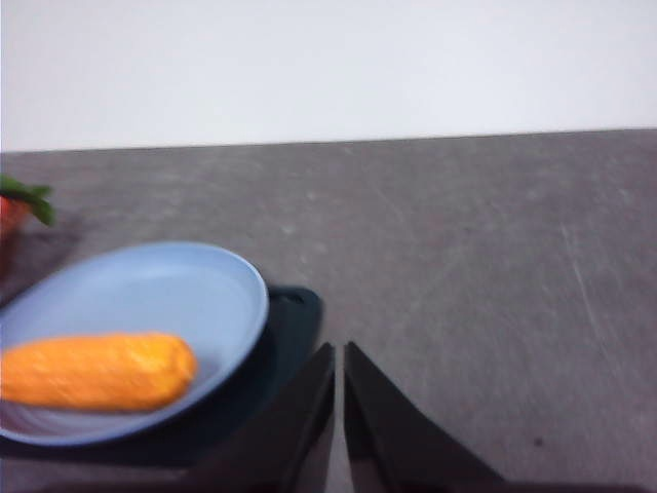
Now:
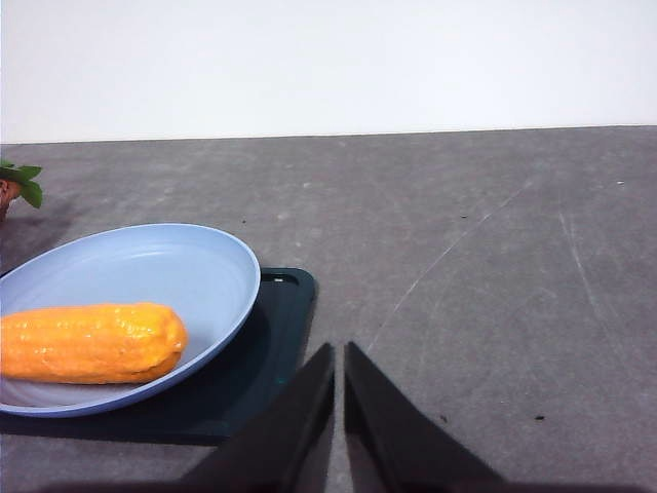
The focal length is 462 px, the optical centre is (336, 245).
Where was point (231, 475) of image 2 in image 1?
on the gripper
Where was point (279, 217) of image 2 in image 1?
[285, 231]
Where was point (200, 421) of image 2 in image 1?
[210, 447]
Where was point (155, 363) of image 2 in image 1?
[166, 391]
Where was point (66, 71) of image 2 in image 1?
[72, 81]
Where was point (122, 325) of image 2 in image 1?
[133, 356]
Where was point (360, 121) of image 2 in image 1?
[364, 127]
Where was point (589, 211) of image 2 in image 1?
[592, 222]
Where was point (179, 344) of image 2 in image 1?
[188, 372]
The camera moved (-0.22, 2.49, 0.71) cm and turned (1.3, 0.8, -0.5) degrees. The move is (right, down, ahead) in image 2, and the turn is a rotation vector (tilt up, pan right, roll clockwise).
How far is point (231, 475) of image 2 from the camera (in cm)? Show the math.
Match in image 1: it moves with the camera, so can't triangulate
Depth ≈ 6.6 cm
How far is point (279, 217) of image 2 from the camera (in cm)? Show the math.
Match in image 1: (285, 231)
Lens distortion: small
With the camera's turn undone = (285, 231) rotated by (-1.3, -0.8, 0.5) degrees = (279, 241)
Parallax in y = 241 - 217 = 24 px
Pixels from centre = 241 - 245 = -4 px
Depth = (focal length × move down - pixels from centre × move ahead) / parallax = (462 × 2.49 - (-4) × 0.71) / 24 = (1150.38 - (-2.84)) / 24 = 1153.22 / 24 = 48.1 cm
